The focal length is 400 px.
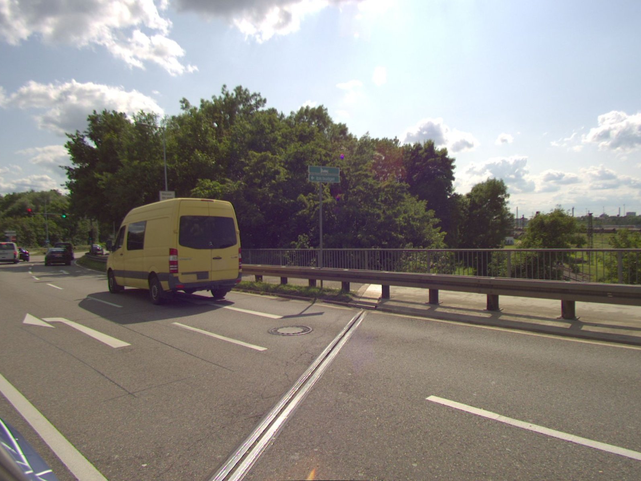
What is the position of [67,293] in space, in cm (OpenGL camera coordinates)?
(-870, -178, -1394)

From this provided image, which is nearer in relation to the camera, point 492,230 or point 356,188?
point 356,188

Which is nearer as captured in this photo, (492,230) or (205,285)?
(205,285)

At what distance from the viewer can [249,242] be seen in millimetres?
10246

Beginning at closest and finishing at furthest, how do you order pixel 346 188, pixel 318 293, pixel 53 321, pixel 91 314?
1. pixel 53 321
2. pixel 91 314
3. pixel 318 293
4. pixel 346 188

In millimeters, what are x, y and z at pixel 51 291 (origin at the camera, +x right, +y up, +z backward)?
(-9814, -1804, -14821)

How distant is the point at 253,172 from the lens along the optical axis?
21469 mm

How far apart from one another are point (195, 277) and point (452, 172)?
52959mm

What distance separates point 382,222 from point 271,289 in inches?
320

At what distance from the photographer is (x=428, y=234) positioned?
3016 cm

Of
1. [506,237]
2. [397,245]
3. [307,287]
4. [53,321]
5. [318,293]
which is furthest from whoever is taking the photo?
[506,237]

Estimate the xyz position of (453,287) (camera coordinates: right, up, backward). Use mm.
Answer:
(2743, -930, -8168)

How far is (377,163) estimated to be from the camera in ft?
188

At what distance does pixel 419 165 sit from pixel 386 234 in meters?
36.8

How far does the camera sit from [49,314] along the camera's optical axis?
31.1ft

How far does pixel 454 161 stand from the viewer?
2126 inches

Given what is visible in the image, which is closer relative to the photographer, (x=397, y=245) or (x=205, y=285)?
(x=205, y=285)

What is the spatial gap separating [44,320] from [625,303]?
11.0 metres

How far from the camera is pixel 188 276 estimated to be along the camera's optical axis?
30.1 ft

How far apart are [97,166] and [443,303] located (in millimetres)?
38631

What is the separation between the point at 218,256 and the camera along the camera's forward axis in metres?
9.54

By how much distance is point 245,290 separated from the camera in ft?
32.7

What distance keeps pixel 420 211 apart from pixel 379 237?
15.5 metres
